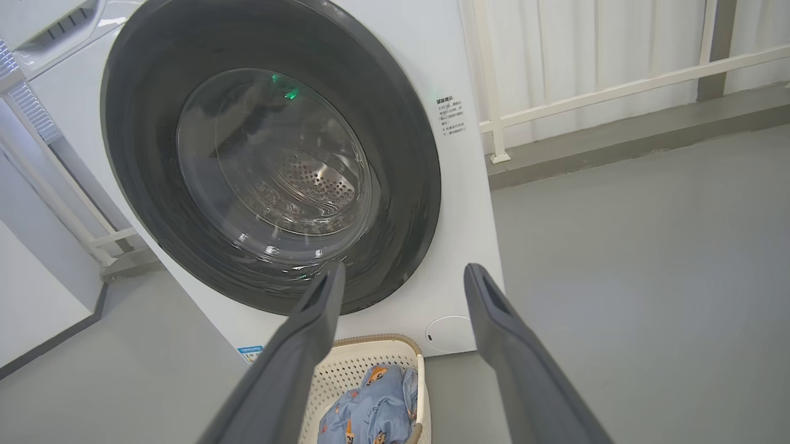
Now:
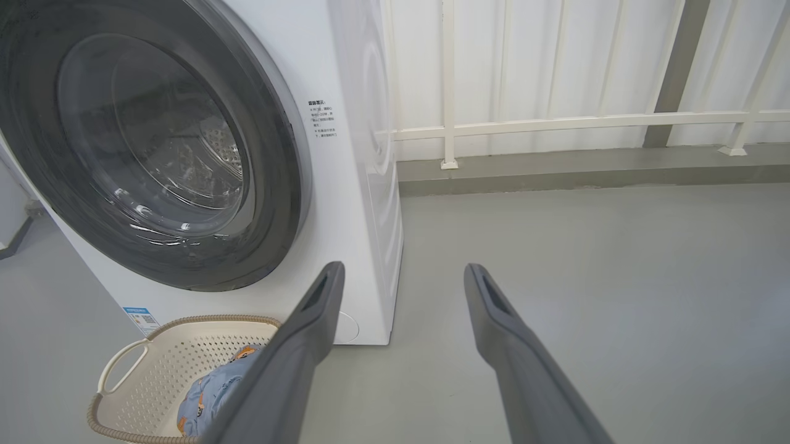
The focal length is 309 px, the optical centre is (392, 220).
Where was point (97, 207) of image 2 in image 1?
[218, 251]
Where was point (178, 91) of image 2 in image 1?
[293, 120]
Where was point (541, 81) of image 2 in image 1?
[583, 55]
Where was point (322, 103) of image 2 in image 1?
[451, 99]
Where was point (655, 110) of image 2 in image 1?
[710, 59]
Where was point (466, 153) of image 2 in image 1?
[512, 144]
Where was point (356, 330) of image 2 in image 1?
hidden
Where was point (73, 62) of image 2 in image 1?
[191, 108]
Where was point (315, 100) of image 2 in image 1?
[444, 98]
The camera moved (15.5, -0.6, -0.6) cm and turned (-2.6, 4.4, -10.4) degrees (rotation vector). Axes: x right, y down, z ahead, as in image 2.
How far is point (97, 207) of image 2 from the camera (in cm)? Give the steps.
In image 1: (218, 251)
Lens distortion: too large to triangulate
Estimated depth: about 48.1 cm
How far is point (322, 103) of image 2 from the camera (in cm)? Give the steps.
In image 1: (451, 99)
Lens distortion: small
Corrected for the turn = (451, 99) rotated by (2.6, -4.4, 10.4) degrees = (450, 95)
Disparity in x = 450 - 322 = 128 px
Pixels from centre = 450 - 392 = 58 px
Depth = (focal length * move right - pixels from centre * move ahead) / disparity = (309 * 15.5 - 58 * (-0.6)) / 128 = (4789.5 - (-34.8)) / 128 = 4824.3 / 128 = 37.7 cm
